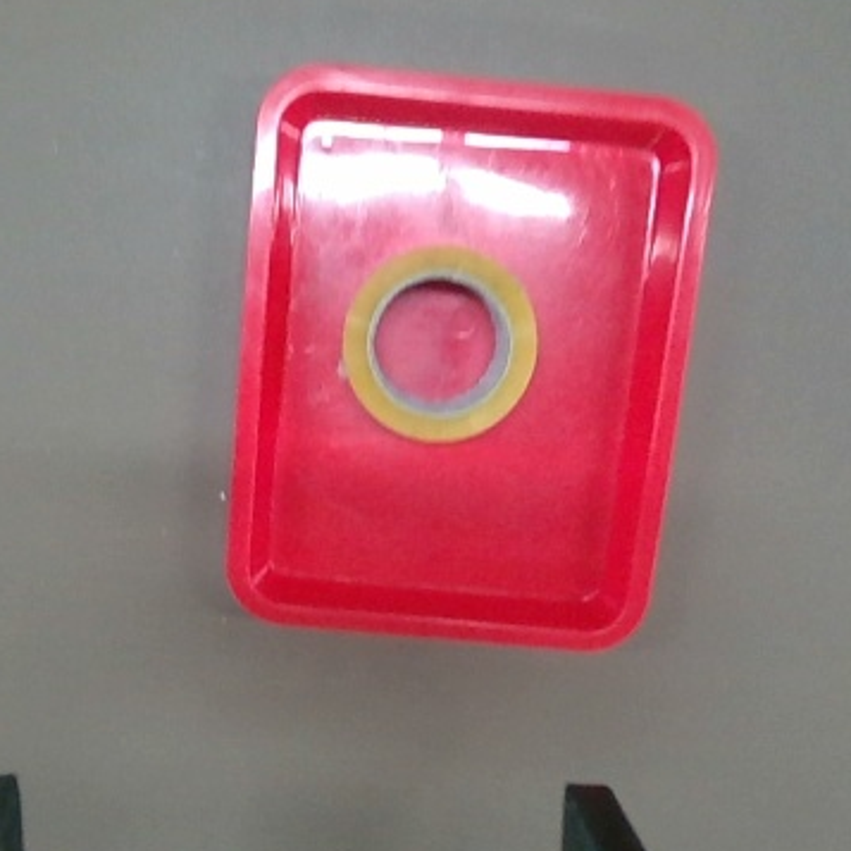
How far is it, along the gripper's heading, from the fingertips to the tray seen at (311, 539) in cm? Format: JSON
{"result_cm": 43.5}
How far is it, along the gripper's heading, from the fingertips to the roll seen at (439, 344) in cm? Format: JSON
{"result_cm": 42.5}
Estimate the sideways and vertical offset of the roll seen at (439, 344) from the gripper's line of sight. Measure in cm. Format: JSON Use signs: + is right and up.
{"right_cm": 6.4, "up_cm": 8.8}
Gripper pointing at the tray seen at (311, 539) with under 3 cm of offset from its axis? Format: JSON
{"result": false}
